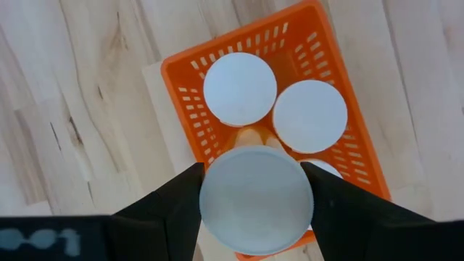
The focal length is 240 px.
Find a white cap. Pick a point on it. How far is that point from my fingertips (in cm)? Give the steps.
Where the fingertips would meet: pixel (255, 173), depth ≈ 11.0 cm
White cap: pixel (212, 197), depth ≈ 8.7 cm
Ahead = object depth - fingertip depth = 8.7 - 11.0 = -2.3 cm
Right of the fingertips ≈ -1.8 cm
Down from the fingertips ≈ 0.5 cm
Straight-line distance = √(ahead² + right² + down²) = √((-2.3)² + (-1.8)² + 0.5²) = 3.0 cm
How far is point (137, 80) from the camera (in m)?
0.214
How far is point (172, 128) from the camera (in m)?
0.216
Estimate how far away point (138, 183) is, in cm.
22.2
